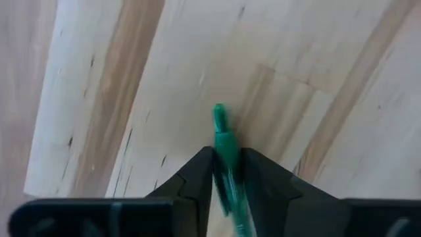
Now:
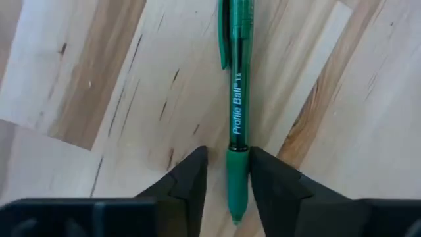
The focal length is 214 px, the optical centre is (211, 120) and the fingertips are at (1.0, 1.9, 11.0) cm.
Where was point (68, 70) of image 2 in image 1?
[75, 156]
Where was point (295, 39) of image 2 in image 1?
[274, 127]
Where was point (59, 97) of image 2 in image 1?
[70, 177]
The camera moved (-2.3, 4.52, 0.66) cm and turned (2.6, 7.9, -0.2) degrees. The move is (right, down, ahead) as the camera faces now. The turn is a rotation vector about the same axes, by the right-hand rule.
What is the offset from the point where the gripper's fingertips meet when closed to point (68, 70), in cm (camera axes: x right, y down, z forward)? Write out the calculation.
In image 1: (75, 156)
Lens distortion: small
Corrected for the turn = (75, 156) rotated by (-2.6, -7.9, 0.2) degrees = (28, 170)
Shift in y = 170 − 70 = 100 px
Pixels from centre = 170 − 120 = 50 px
Depth = (focal length × move down − pixels from centre × move ahead) / shift = (214 × 4.52 − 50 × 0.66) / 100 = (967.28 − 33) / 100 = 934.28 / 100 = 9.3 cm
Right of the camera ≈ -6.4 cm
Down from the camera ≈ -2.2 cm
Offset = (right, down, depth) − fingertips = (-6.4, -2.2, 9.3) − (1.0, 1.9, 11.0) = (-7.4, -4.1, -1.7) cm
Between the fingers? no
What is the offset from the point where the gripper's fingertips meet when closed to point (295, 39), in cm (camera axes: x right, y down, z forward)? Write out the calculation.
In image 1: (274, 127)
Lens distortion: small
Corrected for the turn = (274, 127) rotated by (-2.6, -7.9, 0.2) degrees = (243, 137)
Shift in y = 137 − 39 = 98 px
Pixels from centre = 137 − 120 = 17 px
Depth = (focal length × move down − pixels from centre × move ahead) / shift = (214 × 4.52 − 17 × 0.66) / 98 = (967.28 − 11.22) / 98 = 956.06 / 98 = 9.8 cm
Right of the camera = (x − centre x) × depth / focal length = (295 − 211) × 9.8 / 214 = 3.8 cm
Down from the camera = (y − centre y) × depth / focal length = (39 − 120) × 9.8 / 214 = -3.7 cm
Offset = (right, down, depth) − fingertips = (3.8, -3.7, 9.8) − (1.0, 1.9, 11.0) = (2.8, -5.6, -1.2) cm
Between the fingers? no
